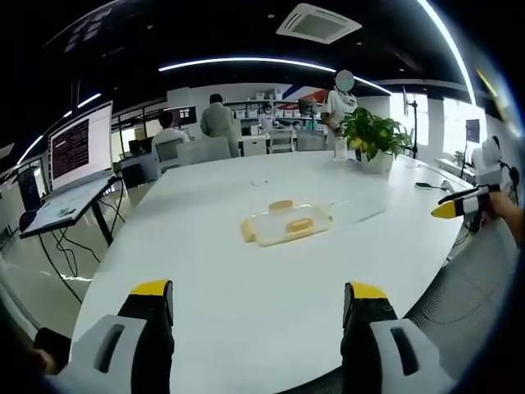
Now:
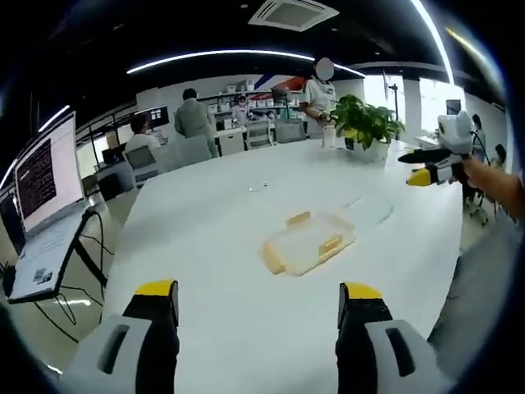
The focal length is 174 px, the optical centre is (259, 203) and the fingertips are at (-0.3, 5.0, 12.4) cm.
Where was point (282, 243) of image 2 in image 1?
[259, 220]
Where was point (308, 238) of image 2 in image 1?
[283, 219]
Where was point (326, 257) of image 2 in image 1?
[294, 236]
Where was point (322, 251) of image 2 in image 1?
[290, 229]
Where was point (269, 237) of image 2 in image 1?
[250, 216]
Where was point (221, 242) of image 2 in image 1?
[213, 218]
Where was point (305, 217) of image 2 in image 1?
[287, 205]
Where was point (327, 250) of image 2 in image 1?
[295, 230]
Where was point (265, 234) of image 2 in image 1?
[249, 213]
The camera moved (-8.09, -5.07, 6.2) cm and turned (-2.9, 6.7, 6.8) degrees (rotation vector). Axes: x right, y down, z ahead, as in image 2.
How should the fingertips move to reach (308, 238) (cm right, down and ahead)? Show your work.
Match in image 1: (283, 219)
Lens distortion: small
With the camera's turn undone = (283, 219) rotated by (2.9, -6.7, -6.8) degrees = (264, 208)
Disparity in x = 264 - 308 = -44 px
Pixels from centre = 264 - 259 = 5 px
Depth = (focal length * move right - pixels from centre * move ahead) / disparity = (174 * (-8.09) - 5 * 6.2) / (-44) = (-1407.66 - 31) / (-44) = -1438.66 / (-44) = 32.7 cm
Right of the camera ≈ 9.6 cm
Down from the camera ≈ 6.9 cm
From the fingertips = (right, down, depth) - fingertips = (9.6, 6.9, 32.7) - (-0.3, 5.0, 12.4) = (9.9, 1.9, 20.3) cm
Would the fingertips close on that exact spot? no
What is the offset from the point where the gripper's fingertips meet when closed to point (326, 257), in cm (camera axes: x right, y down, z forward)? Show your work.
Match in image 1: (294, 236)
Lens distortion: too large to triangulate
Depth ≈ 27.9 cm
Right of the camera ≈ 11.6 cm
Down from the camera ≈ 9.5 cm
From the fingertips = (right, down, depth) - fingertips = (11.6, 9.5, 27.9) - (-0.3, 5.0, 12.4) = (11.9, 4.5, 15.5) cm
Would the fingertips close on that exact spot? no
